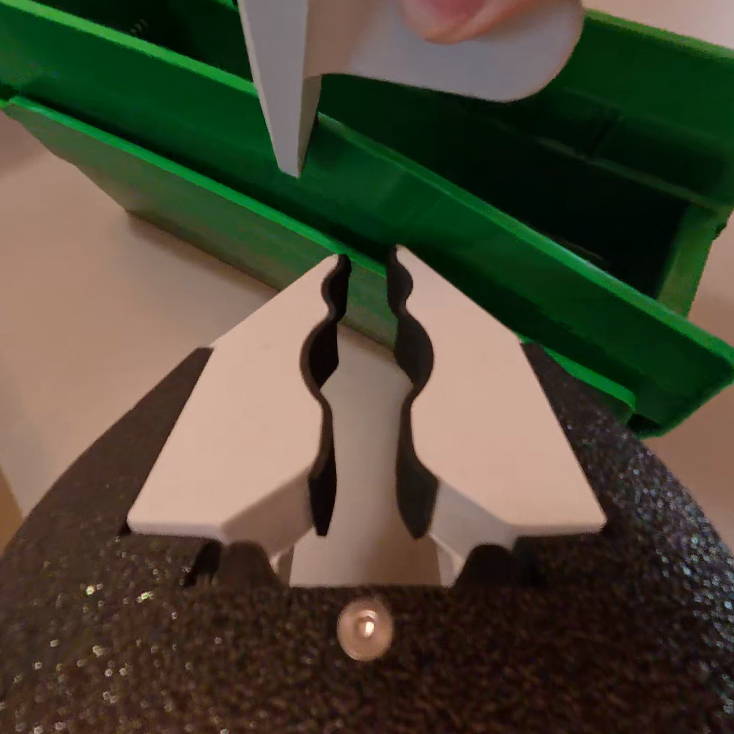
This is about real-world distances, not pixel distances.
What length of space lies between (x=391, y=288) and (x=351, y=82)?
11.9cm

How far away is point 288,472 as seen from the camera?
0.07 m

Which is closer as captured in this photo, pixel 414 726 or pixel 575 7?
pixel 414 726

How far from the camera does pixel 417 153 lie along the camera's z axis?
7.95 inches

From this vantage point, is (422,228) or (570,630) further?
(422,228)

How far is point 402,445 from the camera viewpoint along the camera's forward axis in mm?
83

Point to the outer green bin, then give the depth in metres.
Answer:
[198,195], 0.164 metres

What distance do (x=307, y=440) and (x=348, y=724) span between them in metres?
0.04

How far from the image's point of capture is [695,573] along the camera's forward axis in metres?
0.06

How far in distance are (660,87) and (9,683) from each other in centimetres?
18.9

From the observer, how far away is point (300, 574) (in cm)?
21.3

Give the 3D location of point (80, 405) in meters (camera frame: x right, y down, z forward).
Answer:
(-0.142, 0.016, 0.237)

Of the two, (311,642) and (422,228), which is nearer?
(311,642)

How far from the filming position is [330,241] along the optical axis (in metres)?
0.15

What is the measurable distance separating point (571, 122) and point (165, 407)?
158 mm

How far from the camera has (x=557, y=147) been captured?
164 millimetres

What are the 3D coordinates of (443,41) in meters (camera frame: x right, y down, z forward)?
(0.014, -0.059, 0.077)

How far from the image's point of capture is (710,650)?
5.6cm

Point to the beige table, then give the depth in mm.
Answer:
(53, 291), 257 mm
